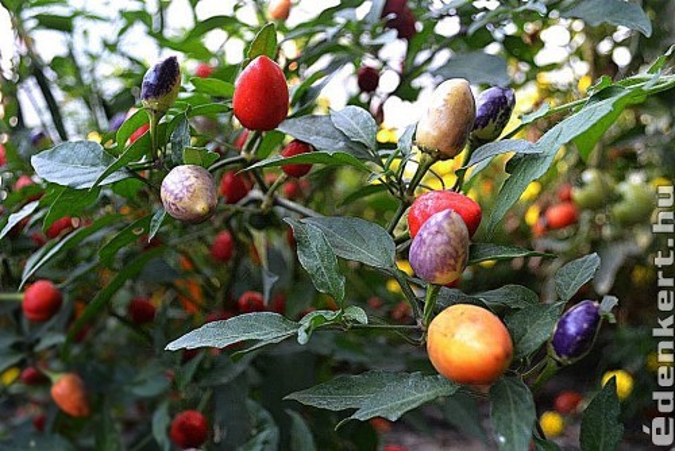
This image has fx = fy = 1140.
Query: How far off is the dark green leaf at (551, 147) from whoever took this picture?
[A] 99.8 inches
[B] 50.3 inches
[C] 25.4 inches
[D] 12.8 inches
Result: D
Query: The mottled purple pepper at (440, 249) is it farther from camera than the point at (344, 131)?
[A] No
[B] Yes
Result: A
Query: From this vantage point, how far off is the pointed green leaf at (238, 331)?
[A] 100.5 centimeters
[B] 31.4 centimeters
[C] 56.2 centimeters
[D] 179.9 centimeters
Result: B
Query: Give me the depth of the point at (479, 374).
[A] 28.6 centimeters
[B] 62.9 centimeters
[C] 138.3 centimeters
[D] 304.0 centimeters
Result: A
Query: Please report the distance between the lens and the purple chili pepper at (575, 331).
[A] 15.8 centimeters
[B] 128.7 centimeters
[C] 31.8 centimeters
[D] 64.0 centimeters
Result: C
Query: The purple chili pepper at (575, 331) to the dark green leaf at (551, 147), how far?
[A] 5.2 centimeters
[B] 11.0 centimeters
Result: A
